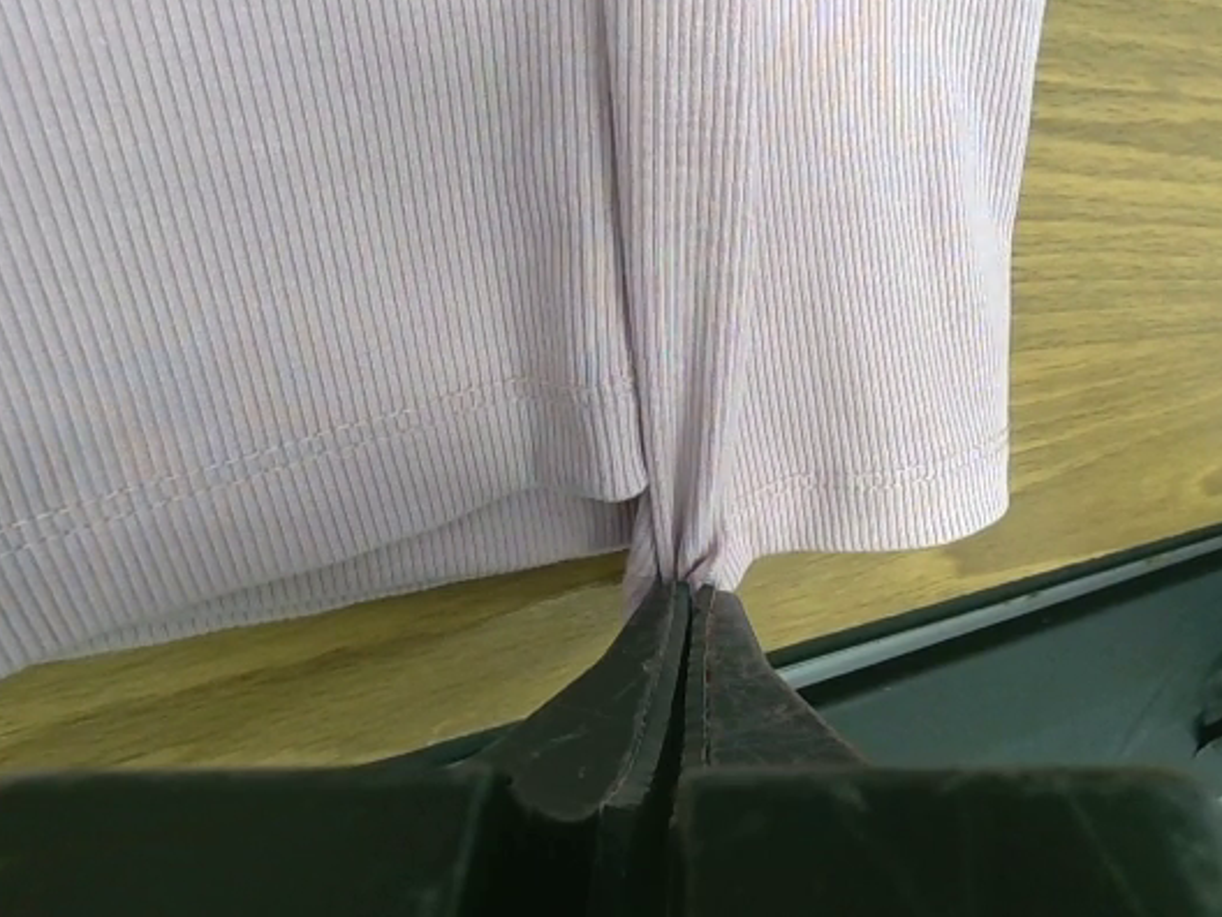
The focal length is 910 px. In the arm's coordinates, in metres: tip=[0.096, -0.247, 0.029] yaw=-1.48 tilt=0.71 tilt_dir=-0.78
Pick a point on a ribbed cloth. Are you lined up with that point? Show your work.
Ribbed cloth: at (413, 265)
Where the gripper would land if it went straight down: (630, 553)
Error right in the image ≈ -0.032 m
Error up in the image ≈ 0.057 m
Image right, in the arm's axes = (cos(yaw), sin(yaw)) = (cos(-1.48), sin(-1.48)) = (0.091, -0.996)
Image up, in the arm's axes = (-sin(yaw), cos(yaw)) = (0.996, 0.091)
Move = error right × image right + error up × image up = -0.032 × (0.091, -0.996) + 0.057 × (0.996, 0.091) = (0.054, 0.037) m
Goal = tip + move = (0.096, -0.247) + (0.054, 0.037) = (0.150, -0.210) m
Length of the move = √(0.054² + 0.037²) = 0.065 m
Lined up (within 0.02 m)? 0.065 ≥ 0.02, so no
